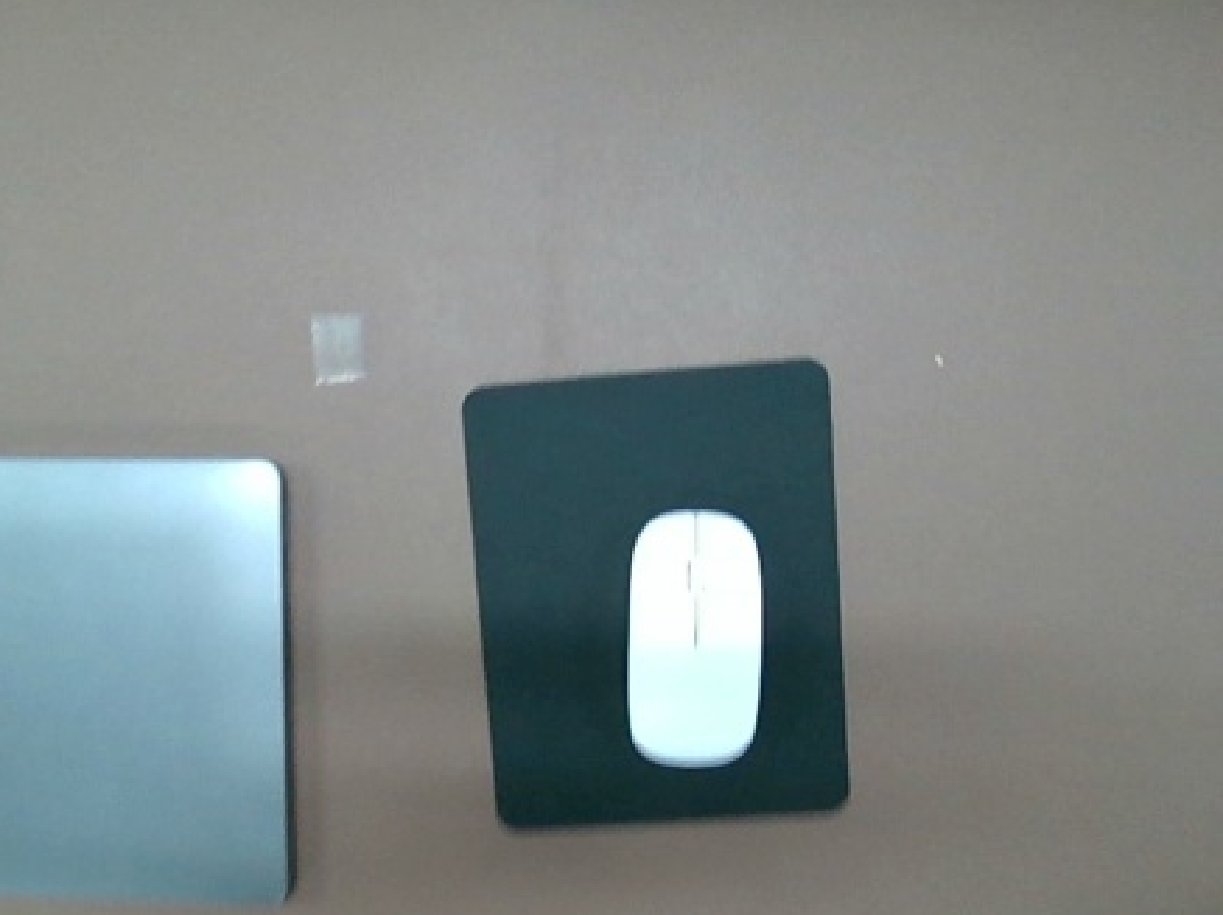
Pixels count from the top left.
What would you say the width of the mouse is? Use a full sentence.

In reality, the mouse is 0.058 meters wide.

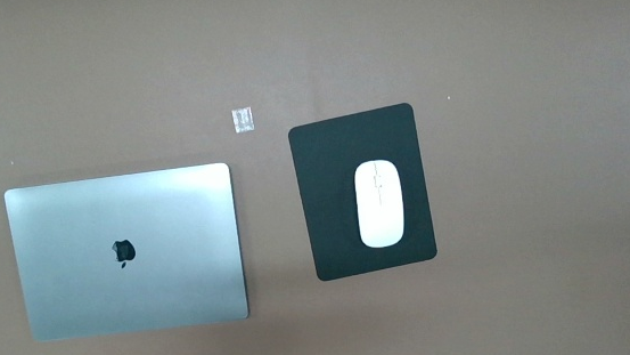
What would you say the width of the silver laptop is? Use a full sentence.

In reality, the silver laptop is 0.209 meters wide.

